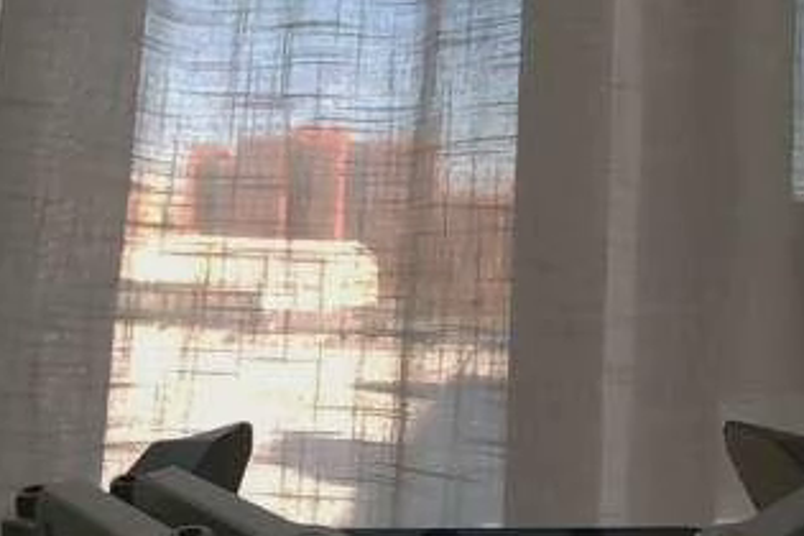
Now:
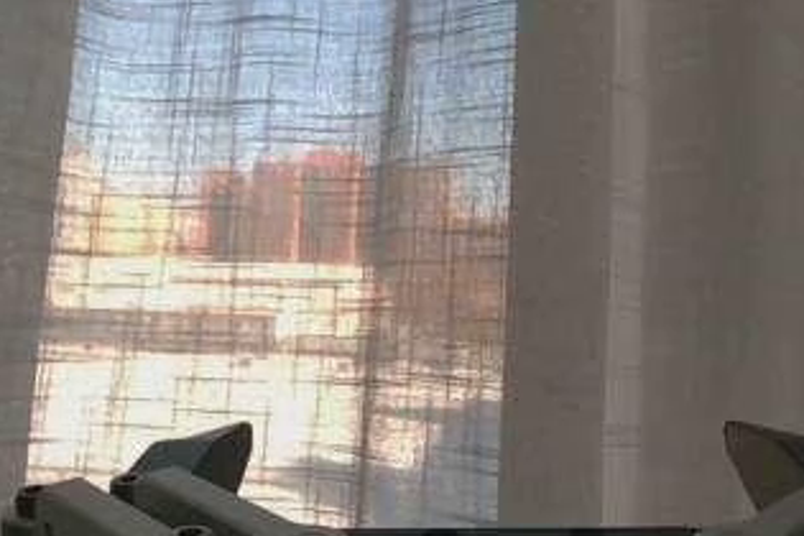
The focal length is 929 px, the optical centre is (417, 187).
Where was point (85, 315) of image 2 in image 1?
[159, 281]
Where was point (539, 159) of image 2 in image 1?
[549, 146]
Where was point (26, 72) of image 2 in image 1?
[108, 71]
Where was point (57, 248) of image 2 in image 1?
[136, 222]
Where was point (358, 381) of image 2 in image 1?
[395, 335]
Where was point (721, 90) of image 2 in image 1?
[703, 87]
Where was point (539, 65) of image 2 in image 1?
[549, 65]
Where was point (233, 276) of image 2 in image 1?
[286, 248]
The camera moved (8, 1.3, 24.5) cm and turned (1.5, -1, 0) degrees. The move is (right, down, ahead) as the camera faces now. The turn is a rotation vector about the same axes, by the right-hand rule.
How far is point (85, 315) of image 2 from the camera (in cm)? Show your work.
Match in image 1: (159, 281)
Lens distortion: small
Corrected for the turn = (159, 281) rotated by (-1.5, 1, 0) degrees = (176, 305)
Parallax in x = 176 - 85 = 91 px
Pixels from centre = 176 - 417 = -241 px
Depth = (focal length × move right - pixels from centre × move ahead) / parallax = (929 × 8 - (-241) × 24.5) / 91 = (7432 - (-5904.5)) / 91 = 13336.5 / 91 = 146.6 cm
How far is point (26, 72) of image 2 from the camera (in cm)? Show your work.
Match in image 1: (108, 71)
Lens distortion: small
Corrected for the turn = (108, 71) rotated by (-1.5, 1, 0) degrees = (127, 96)
Parallax in x = 127 - 26 = 101 px
Pixels from centre = 127 - 417 = -290 px
Depth = (focal length × move right - pixels from centre × move ahead) / parallax = (929 × 8 - (-290) × 24.5) / 101 = (7432 - (-7105)) / 101 = 14537 / 101 = 143.9 cm
